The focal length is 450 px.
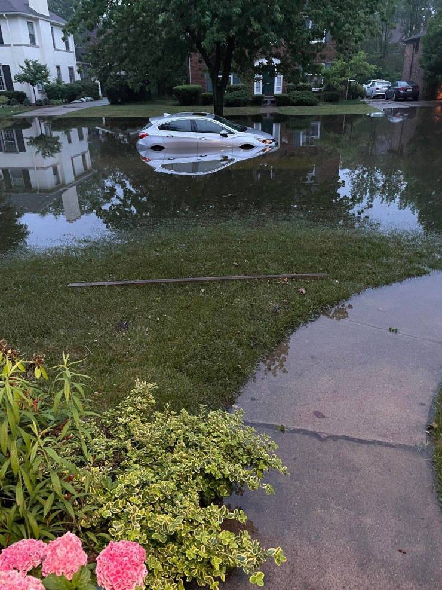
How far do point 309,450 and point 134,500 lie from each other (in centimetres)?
151

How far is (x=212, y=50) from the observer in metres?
21.9

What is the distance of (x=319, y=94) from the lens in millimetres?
39656

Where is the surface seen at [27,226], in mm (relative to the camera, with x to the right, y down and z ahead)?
(-3715, -1317, 8594)

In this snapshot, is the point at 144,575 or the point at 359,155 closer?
the point at 144,575

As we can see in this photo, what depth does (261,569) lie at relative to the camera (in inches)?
98.2

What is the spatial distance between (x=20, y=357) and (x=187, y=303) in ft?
6.44

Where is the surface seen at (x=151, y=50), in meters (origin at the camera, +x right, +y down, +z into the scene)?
(-3.47, -12.17, 22.33)

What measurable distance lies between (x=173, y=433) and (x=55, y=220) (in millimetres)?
7196

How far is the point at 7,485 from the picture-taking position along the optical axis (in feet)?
7.01

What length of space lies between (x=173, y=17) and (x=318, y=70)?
7.82 metres

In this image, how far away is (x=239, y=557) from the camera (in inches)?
83.7

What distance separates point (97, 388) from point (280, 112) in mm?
31659

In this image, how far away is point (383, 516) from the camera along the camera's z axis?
2787mm

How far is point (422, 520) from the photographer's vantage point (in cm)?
276

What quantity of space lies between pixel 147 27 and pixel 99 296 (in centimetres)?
2051

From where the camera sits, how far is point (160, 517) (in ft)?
7.32

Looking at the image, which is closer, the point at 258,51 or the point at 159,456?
the point at 159,456

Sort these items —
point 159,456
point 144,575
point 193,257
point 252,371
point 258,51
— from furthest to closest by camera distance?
point 258,51, point 193,257, point 252,371, point 159,456, point 144,575

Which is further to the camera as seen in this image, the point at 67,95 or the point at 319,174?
the point at 67,95

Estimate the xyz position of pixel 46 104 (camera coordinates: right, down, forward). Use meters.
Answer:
(-15.49, -16.95, 39.88)

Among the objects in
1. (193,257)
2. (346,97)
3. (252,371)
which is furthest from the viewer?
(346,97)

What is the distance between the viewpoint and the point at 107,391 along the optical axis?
12.7 ft
